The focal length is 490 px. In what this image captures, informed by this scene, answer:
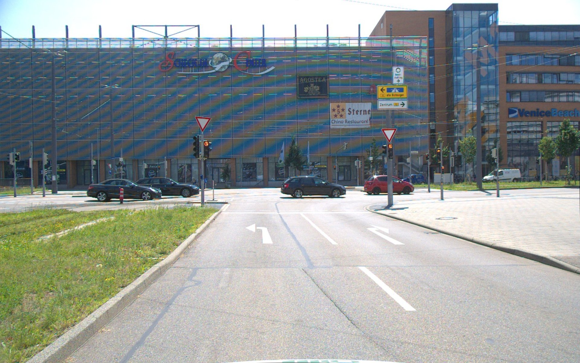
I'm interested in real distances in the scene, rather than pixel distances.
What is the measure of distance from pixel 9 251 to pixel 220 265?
4.24 m

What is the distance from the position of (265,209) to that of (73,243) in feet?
44.2

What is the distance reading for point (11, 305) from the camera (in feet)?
17.5

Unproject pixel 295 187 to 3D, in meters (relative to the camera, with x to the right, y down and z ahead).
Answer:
(0.04, 0.59, 33.66)

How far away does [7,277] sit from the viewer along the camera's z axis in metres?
7.11

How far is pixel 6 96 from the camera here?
78990 mm

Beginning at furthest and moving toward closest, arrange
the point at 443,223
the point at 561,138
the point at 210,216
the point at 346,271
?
the point at 561,138 > the point at 210,216 > the point at 443,223 > the point at 346,271

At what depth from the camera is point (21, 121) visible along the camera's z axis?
79.2 m

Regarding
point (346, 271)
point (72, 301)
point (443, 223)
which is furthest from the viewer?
point (443, 223)

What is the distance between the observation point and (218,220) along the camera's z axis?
705 inches

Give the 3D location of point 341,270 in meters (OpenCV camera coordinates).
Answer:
(0.79, 1.49, 8.28)

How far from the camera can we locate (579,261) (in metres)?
8.90

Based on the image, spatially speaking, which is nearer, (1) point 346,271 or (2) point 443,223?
(1) point 346,271

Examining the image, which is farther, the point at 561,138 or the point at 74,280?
the point at 561,138

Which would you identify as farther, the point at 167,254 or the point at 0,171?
the point at 0,171

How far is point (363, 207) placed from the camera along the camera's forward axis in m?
25.8

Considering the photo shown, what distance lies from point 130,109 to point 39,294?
78220 millimetres

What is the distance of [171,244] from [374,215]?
11763mm

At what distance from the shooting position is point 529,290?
6941mm

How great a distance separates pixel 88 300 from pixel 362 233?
966cm

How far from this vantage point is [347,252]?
10430mm

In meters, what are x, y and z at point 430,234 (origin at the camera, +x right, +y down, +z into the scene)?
(3.88, 1.51, 13.95)

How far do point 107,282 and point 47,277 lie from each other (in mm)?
1478
